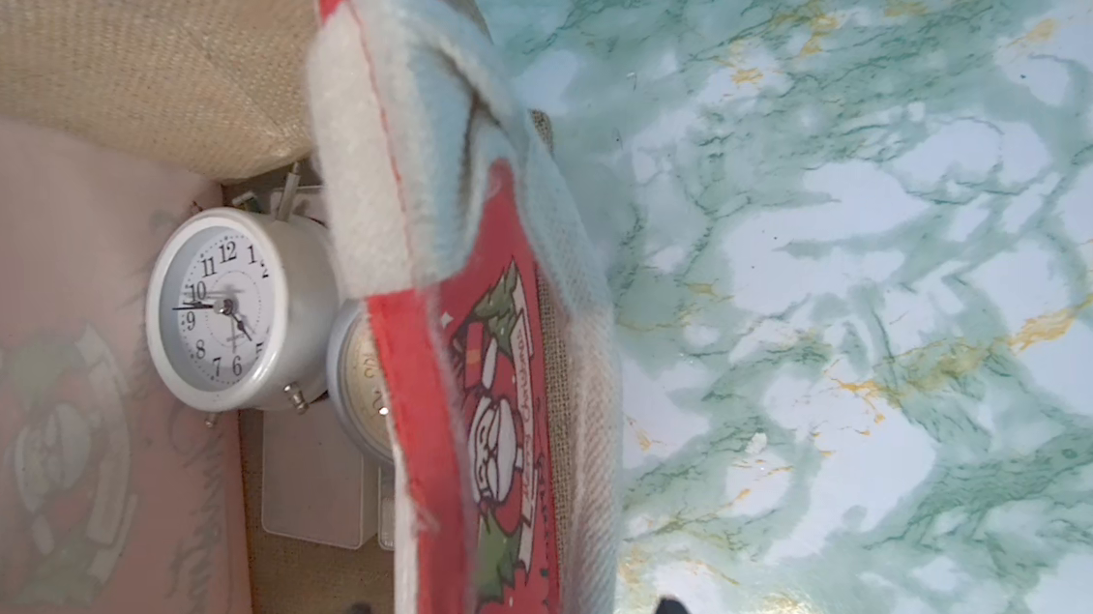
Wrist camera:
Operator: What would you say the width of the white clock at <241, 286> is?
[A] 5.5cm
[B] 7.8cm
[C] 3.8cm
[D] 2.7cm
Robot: [B]
